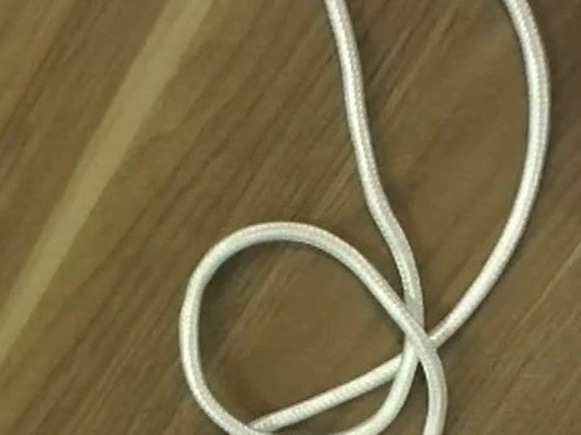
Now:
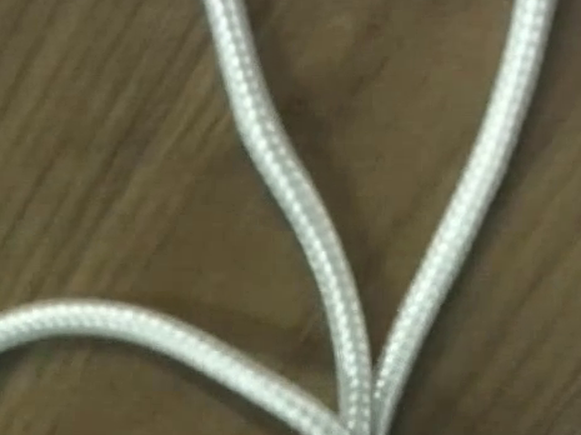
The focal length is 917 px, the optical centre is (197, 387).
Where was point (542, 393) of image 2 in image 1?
[497, 336]
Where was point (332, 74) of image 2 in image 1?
[402, 180]
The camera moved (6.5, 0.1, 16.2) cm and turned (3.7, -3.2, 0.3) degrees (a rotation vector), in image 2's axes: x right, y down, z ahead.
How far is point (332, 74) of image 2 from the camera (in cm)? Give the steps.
Match in image 1: (402, 180)
Lens distortion: small
With the camera's turn undone = (402, 180) rotated by (-3.7, 3.2, -0.3) degrees = (453, 238)
Shift in y = 238 - 74 = 164 px
Pixels from centre = 238 - 387 = -149 px
Depth = (focal length * move down - pixels from centre * move ahead) / shift = (917 * 0.1 - (-149) * 16.2) / 164 = (91.7 - (-2413.8)) / 164 = 2505.5 / 164 = 15.3 cm
